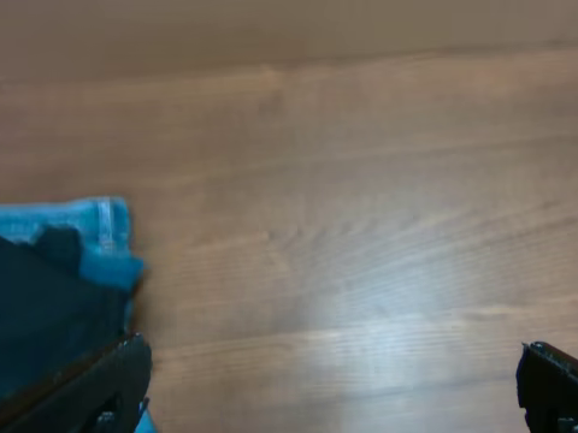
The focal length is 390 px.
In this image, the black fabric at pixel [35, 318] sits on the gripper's left.
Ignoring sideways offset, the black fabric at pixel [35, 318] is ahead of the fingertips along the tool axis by 17.1 cm.
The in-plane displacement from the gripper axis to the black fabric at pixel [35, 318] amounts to 24.1 cm left and 13.7 cm down.
